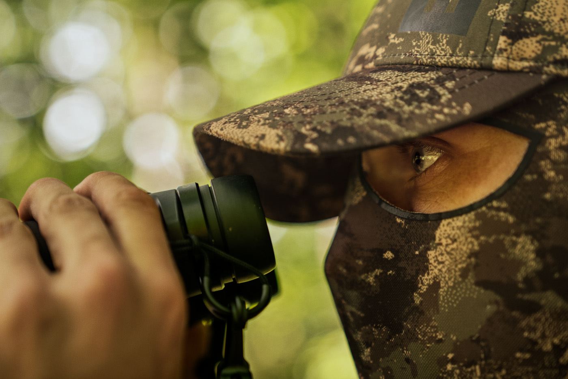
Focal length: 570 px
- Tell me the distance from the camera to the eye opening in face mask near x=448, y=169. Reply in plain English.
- Estimated at 0.260 m.
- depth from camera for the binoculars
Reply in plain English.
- Estimated at 0.242 m.
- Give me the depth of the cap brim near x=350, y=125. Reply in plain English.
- The depth is 0.229 m.
